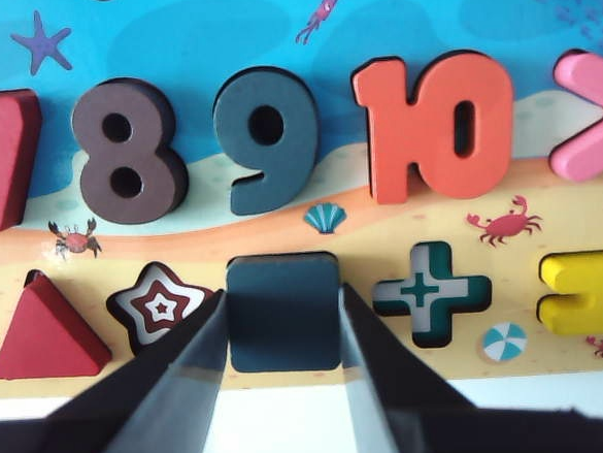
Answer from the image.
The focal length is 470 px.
distance the surface at (x=85, y=240) and the surface at (x=295, y=40)
Use mm. A rough figure will do. 90
If you stretched a string from the surface at (x=127, y=358) straight to the surface at (x=531, y=385), how long would it be? Use mm. A rough figure will do. 140
Who's closer to the camera, the surface at (x=297, y=171) or the surface at (x=127, y=358)? surface at (x=297, y=171)
How far back from the lens is the surface at (x=85, y=240)? Use mm. A rough figure will do. 151
